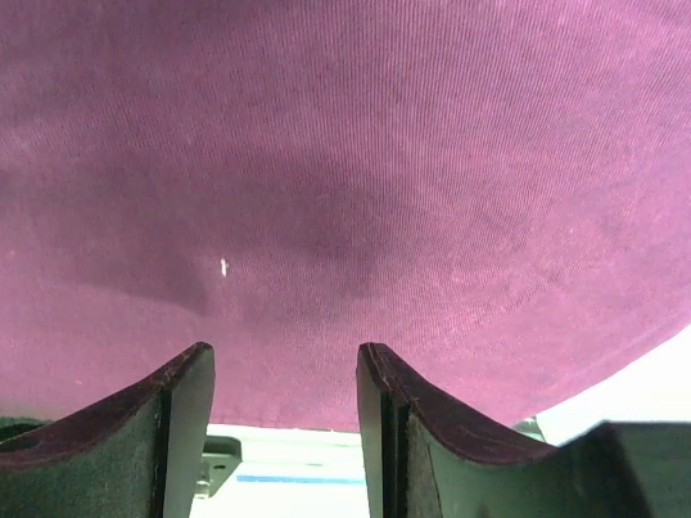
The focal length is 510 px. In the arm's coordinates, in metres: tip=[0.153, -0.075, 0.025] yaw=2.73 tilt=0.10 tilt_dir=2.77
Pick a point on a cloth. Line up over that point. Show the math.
Cloth: at (463, 172)
Going straight down, the gripper lands at: (280, 306)
Gap right in the image ≈ 0.046 m
Gap up in the image ≈ 0.049 m
Image right, in the arm's axes = (cos(yaw), sin(yaw)) = (cos(2.73), sin(2.73)) = (-0.916, 0.400)
Image up, in the arm's axes = (-sin(yaw), cos(yaw)) = (-0.400, -0.916)
Move = gap right × image right + gap up × image up = 0.046 × (-0.916, 0.400) + 0.049 × (-0.400, -0.916) = (-0.062, -0.026) m
New position = tip + move = (0.153, -0.075) + (-0.062, -0.026) = (0.091, -0.101) m
Distance to move = √((-0.062)² + (-0.026)²) = 0.067 m
Lined up before moving (within 0.02 m)? 0.067 ≥ 0.02, so no
